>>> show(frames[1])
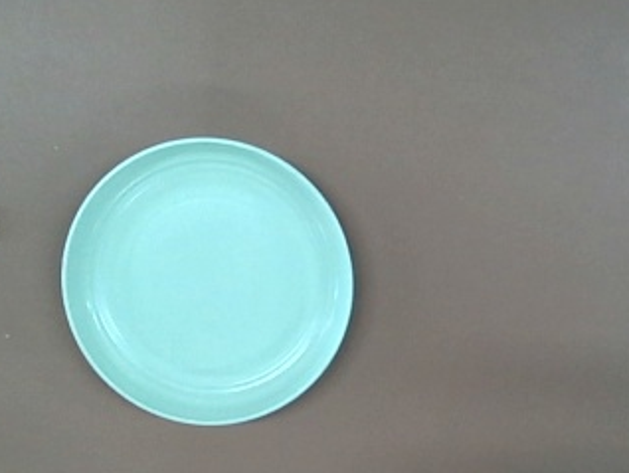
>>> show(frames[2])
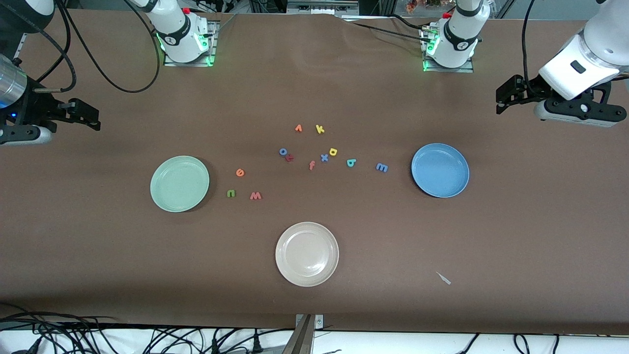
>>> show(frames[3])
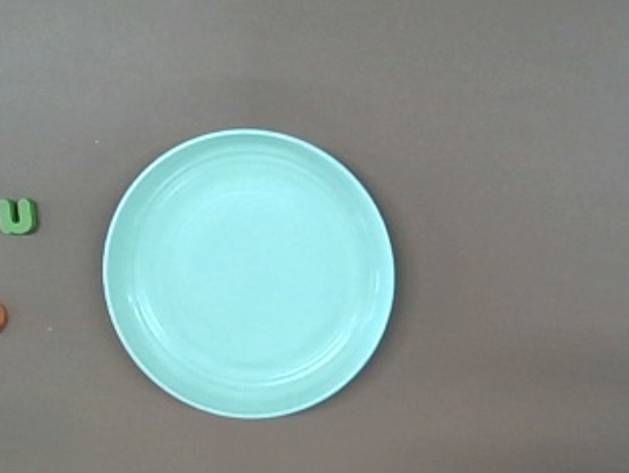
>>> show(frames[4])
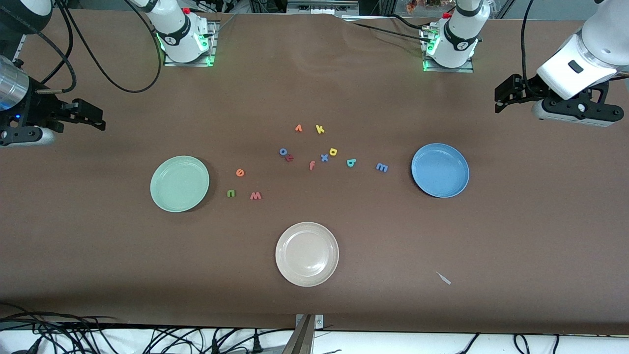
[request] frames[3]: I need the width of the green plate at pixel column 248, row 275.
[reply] 7.9 in wide.
